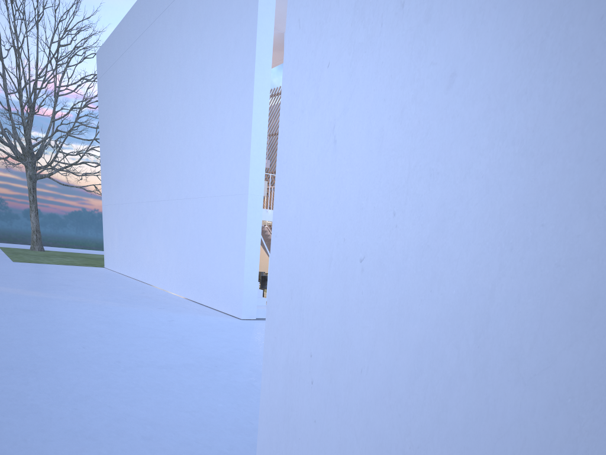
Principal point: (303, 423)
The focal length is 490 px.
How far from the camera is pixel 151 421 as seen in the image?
2.40m

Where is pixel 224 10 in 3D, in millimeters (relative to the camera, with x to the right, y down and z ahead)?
(-875, -4602, 5430)

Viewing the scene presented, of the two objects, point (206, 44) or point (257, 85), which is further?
point (206, 44)

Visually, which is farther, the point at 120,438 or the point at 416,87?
the point at 120,438

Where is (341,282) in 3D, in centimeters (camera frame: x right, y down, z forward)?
(8, -30, 103)

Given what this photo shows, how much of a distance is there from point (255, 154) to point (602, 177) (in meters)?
5.48

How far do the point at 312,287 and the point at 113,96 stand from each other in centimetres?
1108

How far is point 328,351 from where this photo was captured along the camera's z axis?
109 cm

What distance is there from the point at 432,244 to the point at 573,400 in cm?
35

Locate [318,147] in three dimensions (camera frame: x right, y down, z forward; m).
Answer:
(0.03, -0.59, 1.05)

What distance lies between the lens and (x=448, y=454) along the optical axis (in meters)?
0.83

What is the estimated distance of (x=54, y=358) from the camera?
3.34m

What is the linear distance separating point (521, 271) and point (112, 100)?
11664 mm

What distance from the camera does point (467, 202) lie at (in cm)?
75

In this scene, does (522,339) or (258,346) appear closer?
(522,339)

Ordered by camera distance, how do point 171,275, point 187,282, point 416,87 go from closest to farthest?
point 416,87
point 187,282
point 171,275

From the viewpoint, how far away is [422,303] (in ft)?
2.78

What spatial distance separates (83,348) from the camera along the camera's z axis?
3.70 meters

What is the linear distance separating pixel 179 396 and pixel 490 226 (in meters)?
2.32

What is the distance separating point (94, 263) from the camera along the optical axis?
1274 cm

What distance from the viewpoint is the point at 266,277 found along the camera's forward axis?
7.80 metres

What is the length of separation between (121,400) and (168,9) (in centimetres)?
701

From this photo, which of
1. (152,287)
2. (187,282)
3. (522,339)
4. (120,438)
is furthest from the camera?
(152,287)
